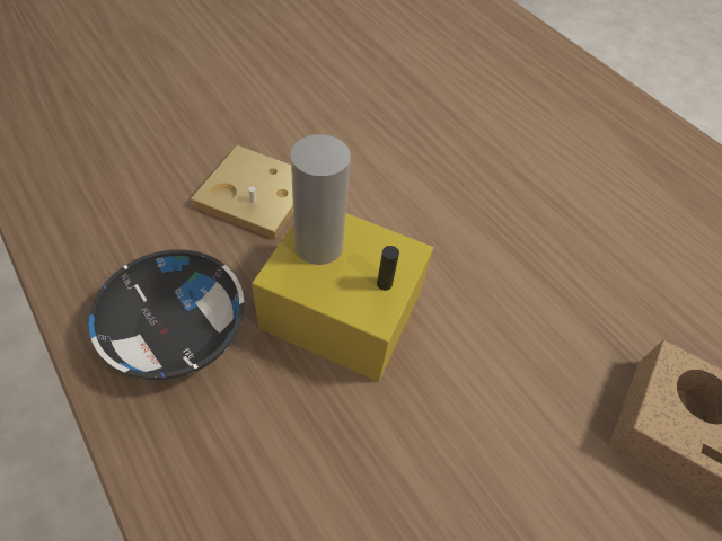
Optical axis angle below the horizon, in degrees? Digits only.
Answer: 54
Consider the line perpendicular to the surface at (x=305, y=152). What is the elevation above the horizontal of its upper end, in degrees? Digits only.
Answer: 90
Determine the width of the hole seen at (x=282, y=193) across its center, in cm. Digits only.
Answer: 0.8
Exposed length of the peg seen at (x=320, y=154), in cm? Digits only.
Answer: 6.7
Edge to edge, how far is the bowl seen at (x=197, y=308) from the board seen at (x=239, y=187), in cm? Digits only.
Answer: 4.6
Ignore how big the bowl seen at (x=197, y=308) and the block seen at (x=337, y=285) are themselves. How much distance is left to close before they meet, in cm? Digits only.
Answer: 0.6
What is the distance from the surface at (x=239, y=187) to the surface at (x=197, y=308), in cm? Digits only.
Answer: 9.6
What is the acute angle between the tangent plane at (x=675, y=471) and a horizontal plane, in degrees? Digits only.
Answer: 90
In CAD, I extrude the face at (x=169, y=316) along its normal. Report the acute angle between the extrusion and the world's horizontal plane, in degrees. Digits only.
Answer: 90
